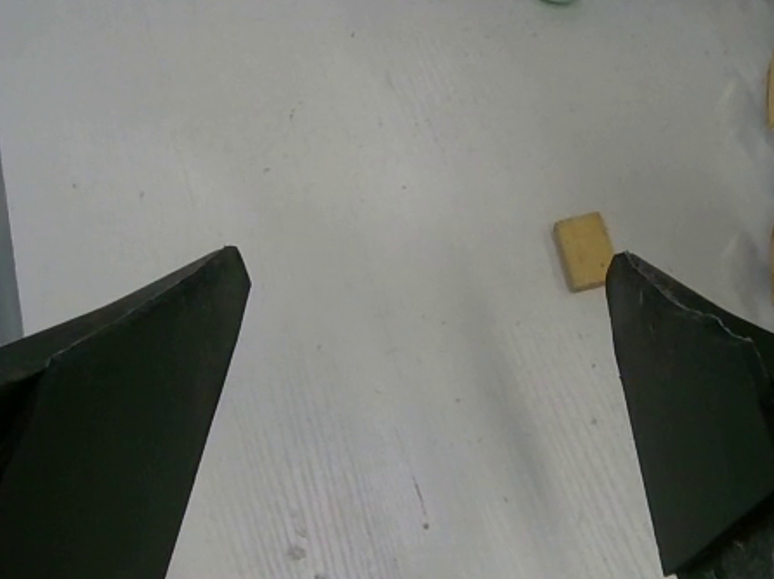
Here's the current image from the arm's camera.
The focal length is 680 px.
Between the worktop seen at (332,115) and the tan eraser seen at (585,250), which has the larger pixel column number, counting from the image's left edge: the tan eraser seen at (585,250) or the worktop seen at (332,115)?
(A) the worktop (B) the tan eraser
B
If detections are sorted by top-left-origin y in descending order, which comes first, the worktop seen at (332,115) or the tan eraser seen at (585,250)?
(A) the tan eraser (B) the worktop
A
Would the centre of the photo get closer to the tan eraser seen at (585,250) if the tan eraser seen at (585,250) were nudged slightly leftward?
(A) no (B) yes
B
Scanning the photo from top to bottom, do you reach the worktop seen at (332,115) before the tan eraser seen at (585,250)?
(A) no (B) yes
B
